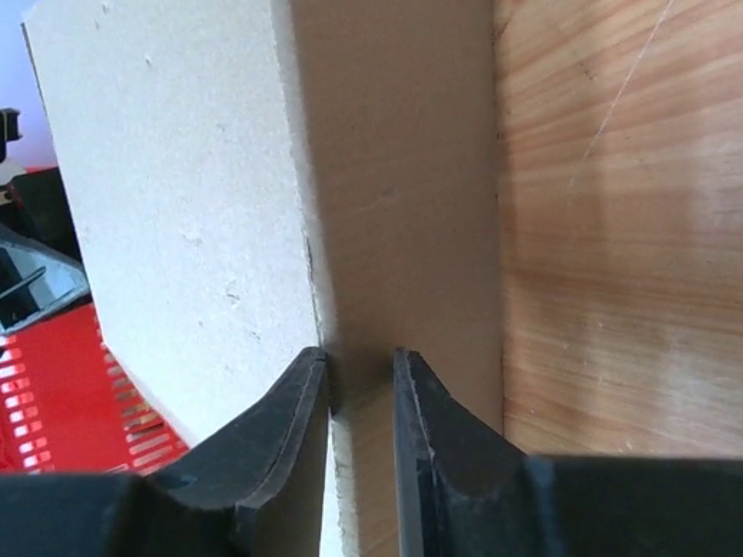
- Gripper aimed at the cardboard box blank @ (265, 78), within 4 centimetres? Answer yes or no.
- no
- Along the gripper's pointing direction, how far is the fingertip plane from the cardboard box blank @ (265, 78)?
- roughly 4.0 centimetres
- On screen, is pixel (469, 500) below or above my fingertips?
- below
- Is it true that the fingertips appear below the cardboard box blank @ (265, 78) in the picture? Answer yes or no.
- yes
